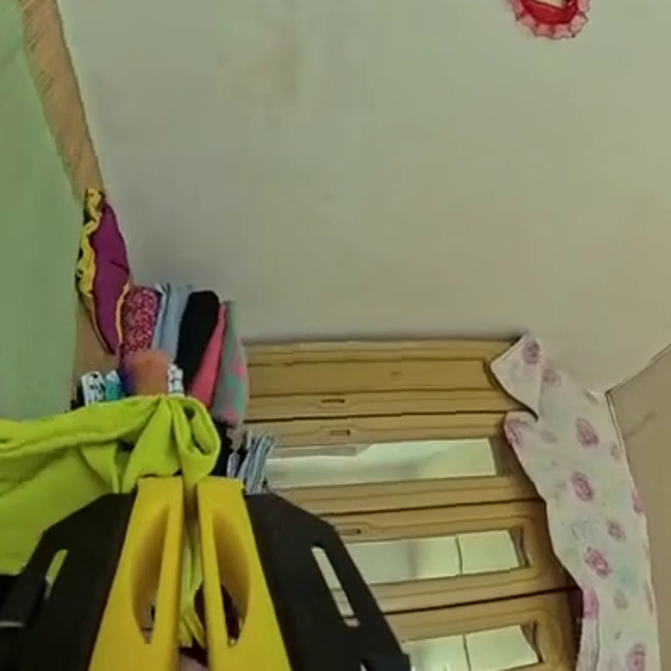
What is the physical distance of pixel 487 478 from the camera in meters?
2.23

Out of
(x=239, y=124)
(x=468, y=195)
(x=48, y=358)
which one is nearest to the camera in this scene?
(x=48, y=358)

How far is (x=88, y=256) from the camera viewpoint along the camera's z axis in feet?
3.65

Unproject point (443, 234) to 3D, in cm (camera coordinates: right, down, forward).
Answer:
(43.0, -40.7, 195.1)

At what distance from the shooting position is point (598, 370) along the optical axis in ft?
10.06

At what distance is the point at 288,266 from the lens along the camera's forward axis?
197.6 centimetres

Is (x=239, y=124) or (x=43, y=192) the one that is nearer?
(x=43, y=192)

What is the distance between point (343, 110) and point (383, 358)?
4.143 feet

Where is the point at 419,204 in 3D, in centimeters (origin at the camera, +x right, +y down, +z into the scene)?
(31.7, -48.6, 180.7)

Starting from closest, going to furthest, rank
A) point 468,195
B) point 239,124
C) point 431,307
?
point 239,124 → point 468,195 → point 431,307

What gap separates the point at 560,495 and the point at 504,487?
0.28 m

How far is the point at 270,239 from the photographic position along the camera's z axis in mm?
1827

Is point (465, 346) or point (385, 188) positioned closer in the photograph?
point (385, 188)

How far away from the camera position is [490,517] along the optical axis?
214.1 centimetres

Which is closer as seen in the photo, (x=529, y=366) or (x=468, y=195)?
(x=468, y=195)

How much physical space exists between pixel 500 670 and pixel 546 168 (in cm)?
201.9

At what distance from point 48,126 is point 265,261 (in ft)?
3.50

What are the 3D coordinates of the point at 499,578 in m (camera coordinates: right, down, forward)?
(0.811, 1.030, 1.994)

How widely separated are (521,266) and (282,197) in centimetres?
111.6

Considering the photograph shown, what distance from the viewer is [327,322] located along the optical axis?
2331 mm

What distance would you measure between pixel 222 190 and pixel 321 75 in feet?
1.65

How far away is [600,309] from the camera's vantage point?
249.4cm

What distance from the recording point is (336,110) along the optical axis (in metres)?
1.43
